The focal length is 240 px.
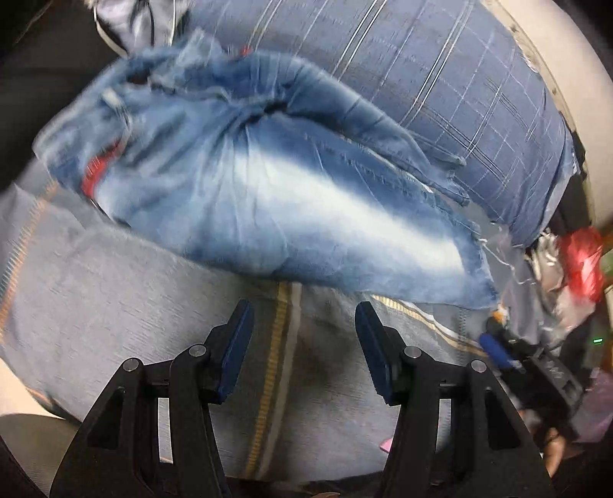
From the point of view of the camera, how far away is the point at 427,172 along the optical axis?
0.35 metres

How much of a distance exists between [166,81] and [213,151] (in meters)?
0.15

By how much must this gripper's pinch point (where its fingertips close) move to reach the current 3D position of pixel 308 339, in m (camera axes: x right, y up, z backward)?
(0.003, -0.027, -0.027)

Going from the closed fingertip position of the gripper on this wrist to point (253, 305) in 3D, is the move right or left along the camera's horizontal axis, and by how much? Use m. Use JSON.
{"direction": "left", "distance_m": 0.033}

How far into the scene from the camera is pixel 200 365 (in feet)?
0.23

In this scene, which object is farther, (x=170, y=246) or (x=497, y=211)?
(x=497, y=211)

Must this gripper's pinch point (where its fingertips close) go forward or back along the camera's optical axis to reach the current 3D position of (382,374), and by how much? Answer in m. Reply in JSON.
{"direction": "back", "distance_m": 0.057}

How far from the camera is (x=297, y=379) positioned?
0.14m

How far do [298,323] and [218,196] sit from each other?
0.358 ft

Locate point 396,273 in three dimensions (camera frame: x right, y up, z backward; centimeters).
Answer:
(8.7, -2.1, -21.0)

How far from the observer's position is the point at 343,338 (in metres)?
0.17

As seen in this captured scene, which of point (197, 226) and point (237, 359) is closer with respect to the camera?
point (237, 359)

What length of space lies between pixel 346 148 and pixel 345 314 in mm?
197

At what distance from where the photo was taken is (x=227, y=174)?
0.586 ft

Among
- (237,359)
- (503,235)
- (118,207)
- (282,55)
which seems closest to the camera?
(237,359)

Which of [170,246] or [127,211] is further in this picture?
[170,246]

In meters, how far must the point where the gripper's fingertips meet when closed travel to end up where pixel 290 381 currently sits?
0.06

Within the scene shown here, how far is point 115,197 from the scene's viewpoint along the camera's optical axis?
0.375 feet

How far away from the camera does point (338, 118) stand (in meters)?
0.27

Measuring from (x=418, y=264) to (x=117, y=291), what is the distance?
26.3cm

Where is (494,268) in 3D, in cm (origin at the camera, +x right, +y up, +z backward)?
(36.5, -3.4, -34.3)

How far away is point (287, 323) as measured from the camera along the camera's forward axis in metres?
0.16

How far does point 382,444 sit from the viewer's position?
0.14 meters

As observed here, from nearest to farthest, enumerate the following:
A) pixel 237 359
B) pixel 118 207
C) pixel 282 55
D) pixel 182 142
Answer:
pixel 237 359, pixel 118 207, pixel 182 142, pixel 282 55

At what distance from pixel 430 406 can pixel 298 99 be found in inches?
11.88

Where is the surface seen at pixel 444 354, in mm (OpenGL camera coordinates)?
(147, -108, -198)
